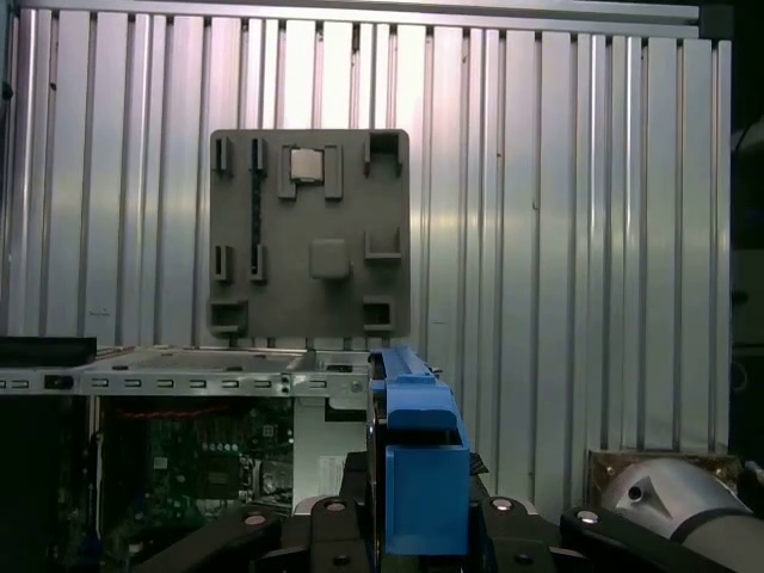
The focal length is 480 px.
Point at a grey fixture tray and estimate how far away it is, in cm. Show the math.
Position in the image: (308, 205)
Endpoints: (309, 130), (309, 337)
Size in pixels = 337 - 130 = 207 px
Actual size ≈ 21.6 cm
Depth = focal length · actual size / size in pixels = 480 · 21.6 / 207 = 50.1 cm
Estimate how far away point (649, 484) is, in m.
0.464
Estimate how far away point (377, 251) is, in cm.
49.1
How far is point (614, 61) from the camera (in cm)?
51.9
